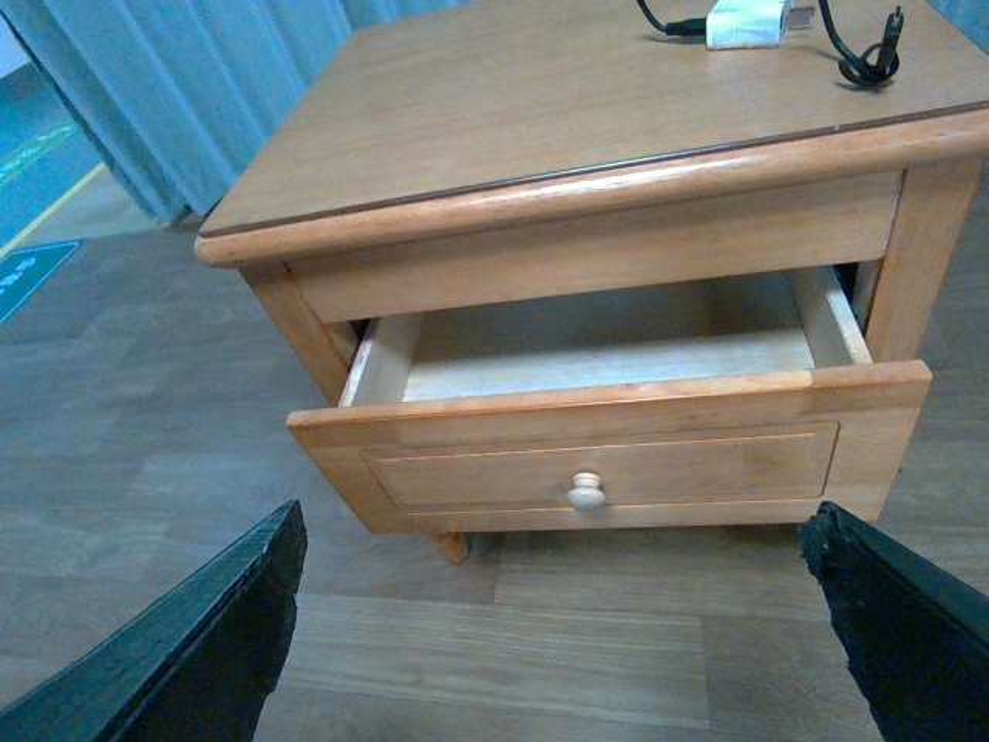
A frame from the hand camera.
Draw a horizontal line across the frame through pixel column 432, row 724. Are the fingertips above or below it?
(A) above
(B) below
(A)

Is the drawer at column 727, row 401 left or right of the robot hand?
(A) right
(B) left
(A)

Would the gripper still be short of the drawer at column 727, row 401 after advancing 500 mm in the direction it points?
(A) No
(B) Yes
(A)

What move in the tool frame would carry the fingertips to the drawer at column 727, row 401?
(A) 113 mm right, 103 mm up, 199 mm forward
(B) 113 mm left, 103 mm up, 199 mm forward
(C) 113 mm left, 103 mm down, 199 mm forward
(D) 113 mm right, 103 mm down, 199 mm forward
(D)

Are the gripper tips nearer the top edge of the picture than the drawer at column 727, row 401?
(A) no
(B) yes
(A)

